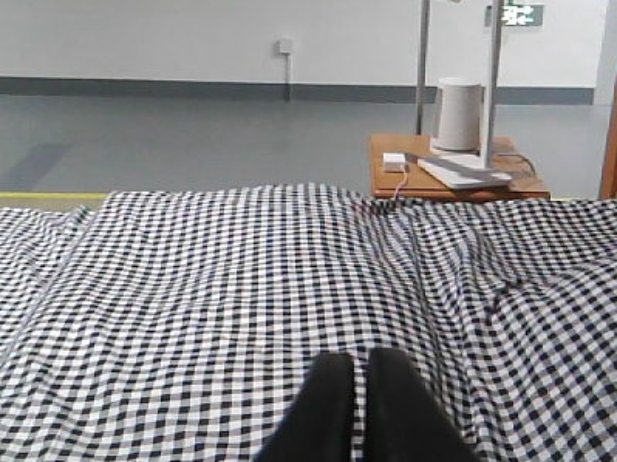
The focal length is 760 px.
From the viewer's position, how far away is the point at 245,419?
76.6 centimetres

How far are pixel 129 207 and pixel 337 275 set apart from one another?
53.7 cm

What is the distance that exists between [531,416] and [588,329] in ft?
0.360

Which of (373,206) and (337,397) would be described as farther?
(373,206)

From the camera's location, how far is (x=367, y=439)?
102mm

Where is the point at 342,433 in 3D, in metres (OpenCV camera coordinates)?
(0.004, 0.025, 0.094)

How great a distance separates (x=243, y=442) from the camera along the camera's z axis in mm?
740

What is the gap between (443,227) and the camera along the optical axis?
133.2 cm

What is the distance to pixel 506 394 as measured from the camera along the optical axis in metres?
0.848

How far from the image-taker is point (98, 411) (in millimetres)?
809

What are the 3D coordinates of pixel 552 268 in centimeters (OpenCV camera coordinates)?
(37.8, 5.7, 116.5)

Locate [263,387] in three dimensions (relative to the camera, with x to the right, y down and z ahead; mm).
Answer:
(-46, 163, 810)

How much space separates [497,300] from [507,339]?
102 mm

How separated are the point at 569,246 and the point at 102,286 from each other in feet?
2.418

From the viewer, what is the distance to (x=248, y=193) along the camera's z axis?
4.652 feet

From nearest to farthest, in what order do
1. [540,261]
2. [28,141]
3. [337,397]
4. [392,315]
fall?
[337,397]
[392,315]
[540,261]
[28,141]

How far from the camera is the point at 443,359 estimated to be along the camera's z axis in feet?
3.041

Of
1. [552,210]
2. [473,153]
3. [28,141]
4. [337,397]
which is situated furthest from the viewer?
[28,141]

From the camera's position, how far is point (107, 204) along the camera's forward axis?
56.38 inches

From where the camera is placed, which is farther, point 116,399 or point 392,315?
point 392,315

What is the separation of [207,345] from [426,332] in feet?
0.869

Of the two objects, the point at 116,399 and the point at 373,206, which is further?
the point at 373,206

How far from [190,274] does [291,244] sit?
0.495 ft
